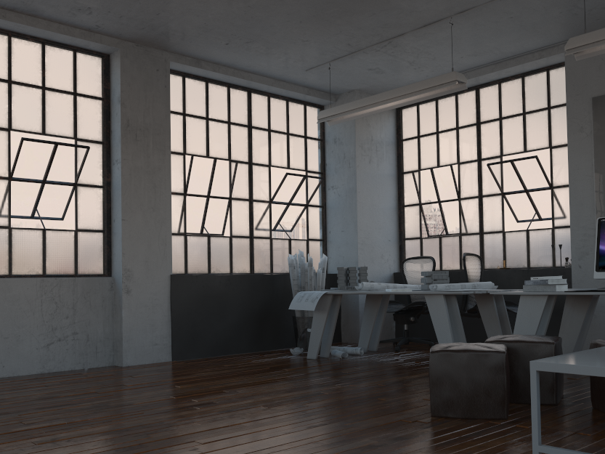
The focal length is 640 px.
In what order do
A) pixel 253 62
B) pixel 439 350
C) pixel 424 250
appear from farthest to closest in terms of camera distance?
pixel 424 250 > pixel 253 62 > pixel 439 350

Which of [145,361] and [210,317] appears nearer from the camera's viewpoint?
[145,361]

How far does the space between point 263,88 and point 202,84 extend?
81 centimetres

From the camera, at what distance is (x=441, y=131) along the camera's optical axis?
8.33 metres

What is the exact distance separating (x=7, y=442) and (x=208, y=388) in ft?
5.76

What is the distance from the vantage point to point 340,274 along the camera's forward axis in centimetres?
688

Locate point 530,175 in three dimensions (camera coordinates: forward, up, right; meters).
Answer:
(7.22, 0.58, 2.57)

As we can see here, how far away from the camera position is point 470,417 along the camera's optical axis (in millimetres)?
3615

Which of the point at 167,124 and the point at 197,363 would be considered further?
the point at 167,124

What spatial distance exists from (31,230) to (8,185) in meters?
0.46

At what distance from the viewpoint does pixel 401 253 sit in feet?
28.6

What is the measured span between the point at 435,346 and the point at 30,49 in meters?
4.77

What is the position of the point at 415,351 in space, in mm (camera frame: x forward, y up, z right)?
(7061, -1387, 1258)

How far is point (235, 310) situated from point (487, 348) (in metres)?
3.99

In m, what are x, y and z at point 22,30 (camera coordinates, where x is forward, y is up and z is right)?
(6.09, 1.81, -2.58)

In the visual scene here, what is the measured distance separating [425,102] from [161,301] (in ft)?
14.3

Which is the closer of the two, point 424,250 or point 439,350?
point 439,350

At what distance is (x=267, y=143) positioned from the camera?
319 inches

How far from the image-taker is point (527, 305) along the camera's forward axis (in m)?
4.85

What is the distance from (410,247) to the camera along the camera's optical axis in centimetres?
863

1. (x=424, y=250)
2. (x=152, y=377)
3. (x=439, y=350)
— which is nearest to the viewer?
(x=439, y=350)

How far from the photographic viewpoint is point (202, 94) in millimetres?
7512

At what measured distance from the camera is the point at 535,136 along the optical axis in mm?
7365
